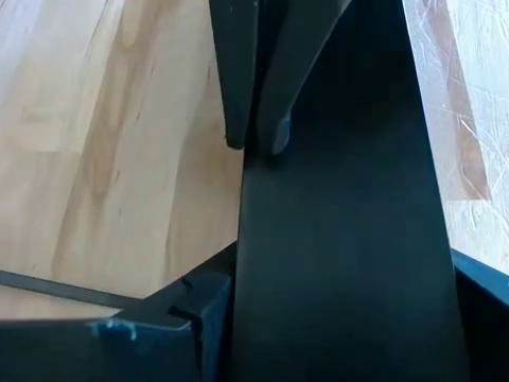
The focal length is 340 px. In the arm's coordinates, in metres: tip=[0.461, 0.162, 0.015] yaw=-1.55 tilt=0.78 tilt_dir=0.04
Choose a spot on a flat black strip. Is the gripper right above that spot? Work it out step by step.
Flat black strip: at (337, 212)
Going straight down, the gripper lands at: (337, 250)
Gap right in the image ≈ -0.003 m
Gap up in the image ≈ 0.001 m
Image right, in the arm's axes = (cos(yaw), sin(yaw)) = (cos(-1.55), sin(-1.55)) = (0.021, -1.000)
Image up, in the arm's axes = (-sin(yaw), cos(yaw)) = (1.000, 0.021)
Move = gap right × image right + gap up × image up = -0.003 × (0.021, -1.000) + 0.001 × (1.000, 0.021) = (0.001, 0.003) m
Target = tip + move = (0.461, 0.162) + (0.001, 0.003) = (0.462, 0.165) m
Length of the move = √(0.001² + 0.003²) = 0.003 m
Lined up (within 0.02 m)? 0.003 < 0.02, so yes
